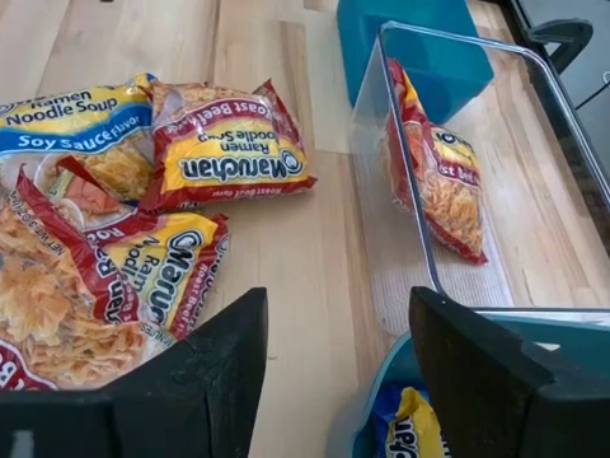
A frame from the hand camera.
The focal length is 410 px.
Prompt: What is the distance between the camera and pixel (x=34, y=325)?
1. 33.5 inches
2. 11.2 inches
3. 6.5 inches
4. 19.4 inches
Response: 3

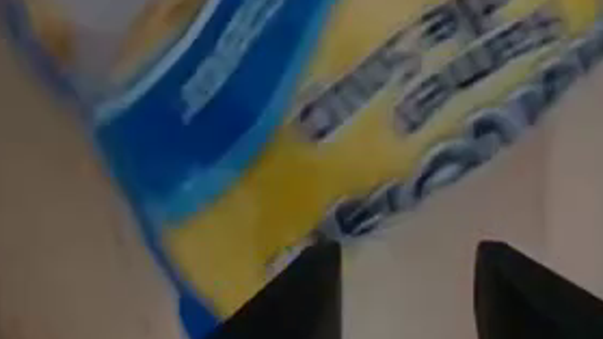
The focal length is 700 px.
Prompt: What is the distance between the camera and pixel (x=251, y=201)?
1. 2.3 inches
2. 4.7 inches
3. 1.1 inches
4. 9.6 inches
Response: 2

